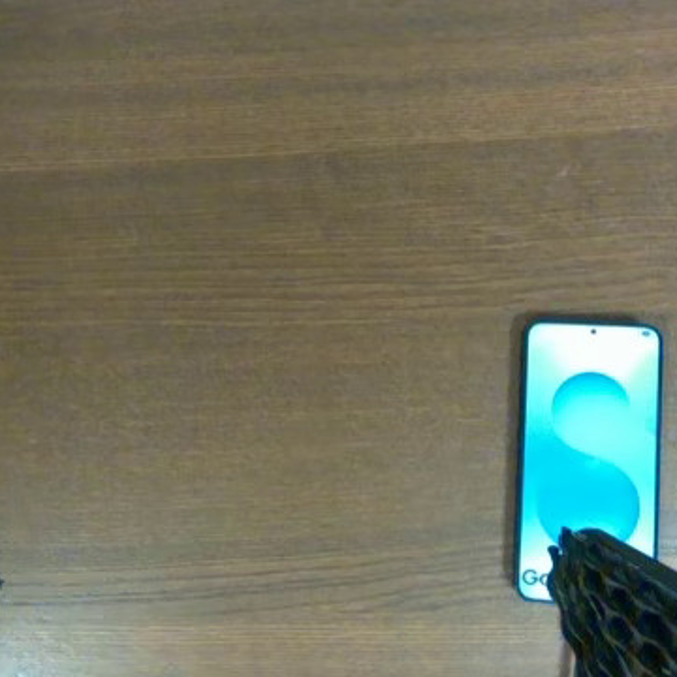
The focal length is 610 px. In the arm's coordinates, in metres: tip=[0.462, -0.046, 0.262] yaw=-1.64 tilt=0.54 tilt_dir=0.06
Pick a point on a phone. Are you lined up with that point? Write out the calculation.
Phone: at (591, 360)
Spot straight below the gripper: (317, 432)
Error right in the image ≈ 0.155 m
Error up in the image ≈ 0.044 m
Image right, in the arm's axes = (cos(yaw), sin(yaw)) = (cos(-1.64), sin(-1.64)) = (-0.069, -0.998)
Image up, in the arm's axes = (-sin(yaw), cos(yaw)) = (0.998, -0.069)
Move = error right × image right + error up × image up = 0.155 × (-0.069, -0.998) + 0.044 × (0.998, -0.069) = (0.033, -0.158) m
Target = tip + move = (0.462, -0.046) + (0.033, -0.158) = (0.495, -0.204) m
Length of the move = √(0.033² + (-0.158)²) = 0.161 m
Lined up (within 0.02 m)? 0.161 ≥ 0.02, so no
